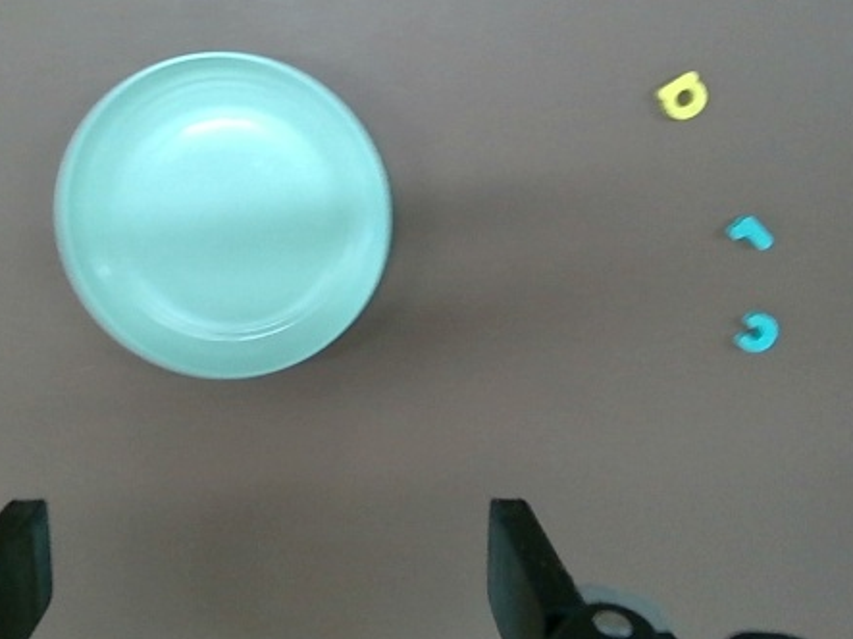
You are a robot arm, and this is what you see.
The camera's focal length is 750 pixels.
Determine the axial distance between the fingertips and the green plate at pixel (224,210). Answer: 30.6 centimetres
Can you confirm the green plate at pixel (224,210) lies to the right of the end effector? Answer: no
